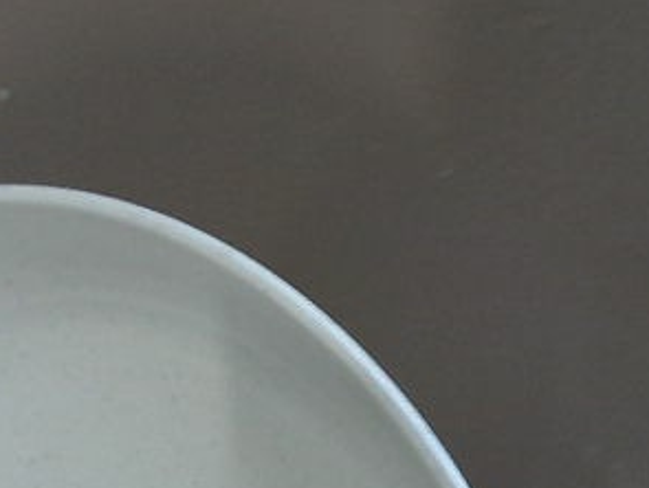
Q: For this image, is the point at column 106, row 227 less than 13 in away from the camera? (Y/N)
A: Y.
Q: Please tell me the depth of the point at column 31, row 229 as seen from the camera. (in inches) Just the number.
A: 8.0
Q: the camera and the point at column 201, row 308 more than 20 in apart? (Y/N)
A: N.
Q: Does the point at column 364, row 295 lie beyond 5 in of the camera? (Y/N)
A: Y.
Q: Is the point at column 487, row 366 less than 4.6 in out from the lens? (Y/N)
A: N.
